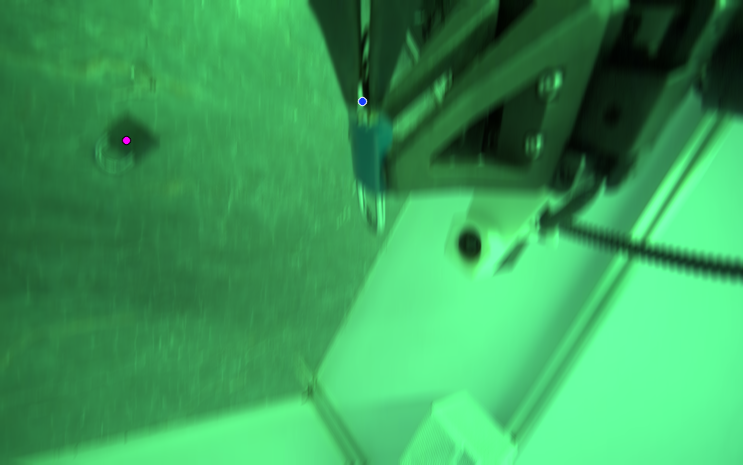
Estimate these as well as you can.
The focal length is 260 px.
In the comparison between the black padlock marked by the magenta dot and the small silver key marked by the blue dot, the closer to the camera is the small silver key.
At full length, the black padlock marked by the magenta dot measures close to 5.4 centimeters.
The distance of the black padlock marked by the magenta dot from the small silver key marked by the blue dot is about 28.8 centimeters.
